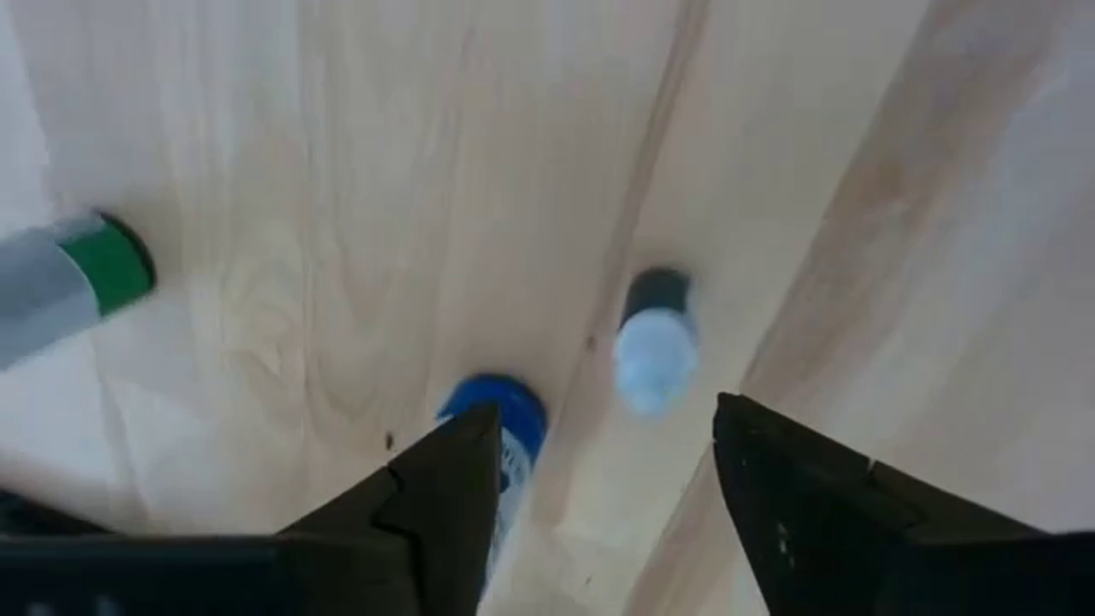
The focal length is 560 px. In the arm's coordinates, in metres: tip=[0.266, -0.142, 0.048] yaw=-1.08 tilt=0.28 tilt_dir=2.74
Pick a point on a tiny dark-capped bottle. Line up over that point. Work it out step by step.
Tiny dark-capped bottle: pixel (652, 339)
Where the gripper would land: (625, 315)
Error right in the image ≈ 0.008 m
Error up in the image ≈ -0.003 m
Image right, in the arm's axes = (cos(yaw), sin(yaw)) = (cos(-1.08), sin(-1.08)) = (0.471, -0.882)
Image up, in the arm's axes = (-sin(yaw), cos(yaw)) = (0.882, 0.471)
Move = error right × image right + error up × image up = 0.008 × (0.471, -0.882) + (-0.003) × (0.882, 0.471) = (0.001, -0.008) m
Target = tip + move = (0.266, -0.142) + (0.001, -0.008) = (0.267, -0.150) m
Distance to move = √(0.001² + (-0.008)²) = 0.008 m
Lined up to begin with (within 0.02 m)? 0.008 < 0.02, so yes
